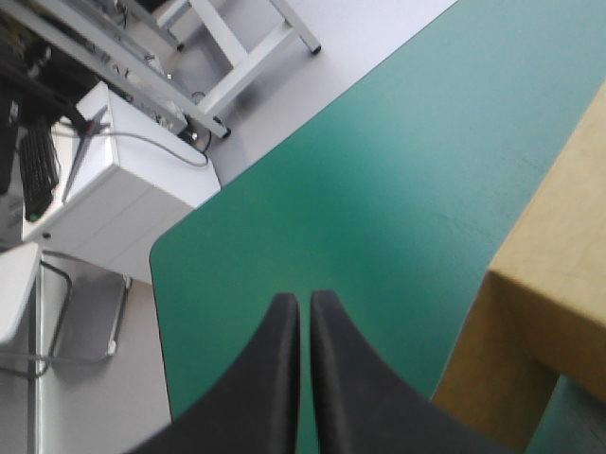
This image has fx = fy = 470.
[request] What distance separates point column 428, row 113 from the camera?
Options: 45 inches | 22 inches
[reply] 22 inches
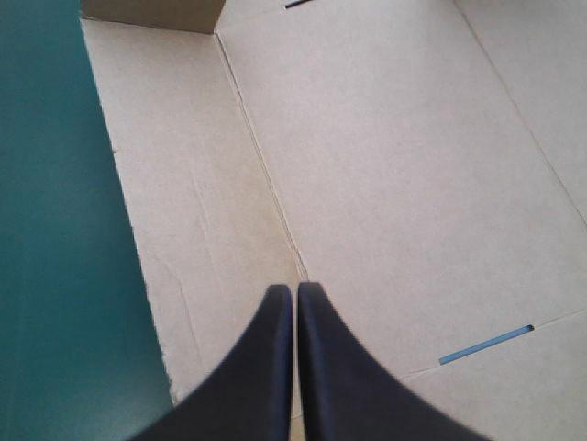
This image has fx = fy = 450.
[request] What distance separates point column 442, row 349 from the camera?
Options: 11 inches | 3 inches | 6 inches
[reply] 11 inches
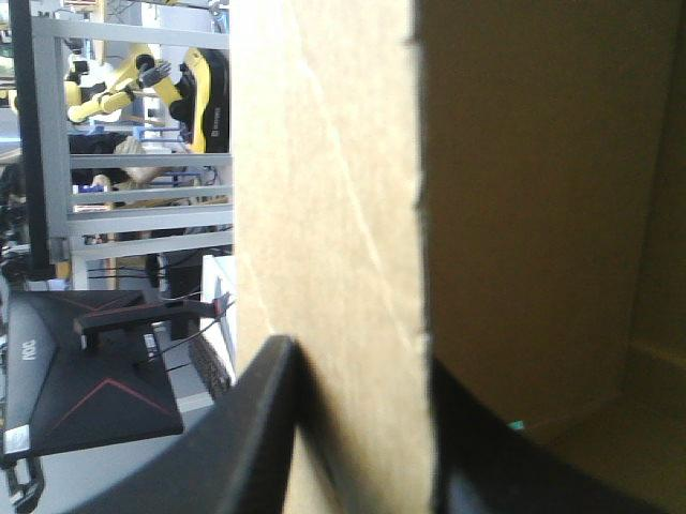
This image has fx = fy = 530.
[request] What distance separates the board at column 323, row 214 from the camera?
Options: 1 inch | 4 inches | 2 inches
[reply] 4 inches
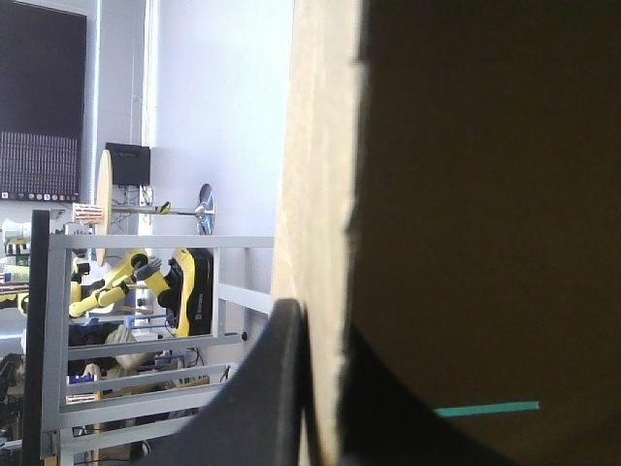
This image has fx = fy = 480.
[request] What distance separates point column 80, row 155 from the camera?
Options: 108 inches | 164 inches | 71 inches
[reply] 164 inches
